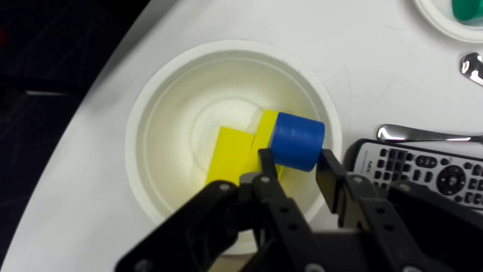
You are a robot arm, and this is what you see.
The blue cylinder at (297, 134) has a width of 3.0 cm.
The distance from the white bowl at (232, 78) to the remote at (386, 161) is 15.6 cm.
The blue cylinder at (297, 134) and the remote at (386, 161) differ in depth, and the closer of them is the blue cylinder.
